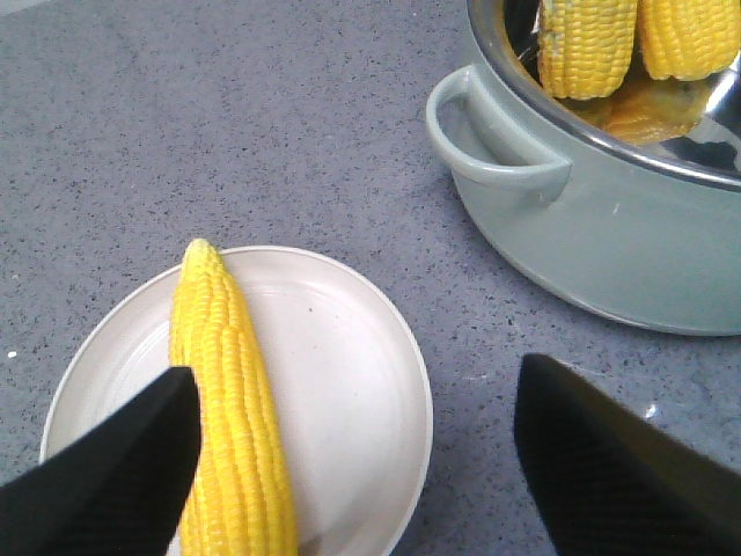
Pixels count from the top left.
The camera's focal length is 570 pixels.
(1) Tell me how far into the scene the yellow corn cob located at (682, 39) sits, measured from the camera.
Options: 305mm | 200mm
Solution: 305mm
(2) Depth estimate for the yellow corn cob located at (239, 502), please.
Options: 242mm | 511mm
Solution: 242mm
